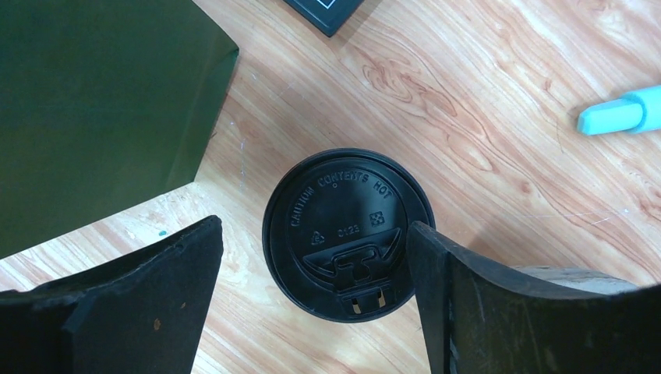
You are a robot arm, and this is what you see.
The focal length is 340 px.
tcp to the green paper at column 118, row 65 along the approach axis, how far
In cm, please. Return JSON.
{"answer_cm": 4.2}

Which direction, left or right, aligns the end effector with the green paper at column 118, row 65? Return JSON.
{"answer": "left"}

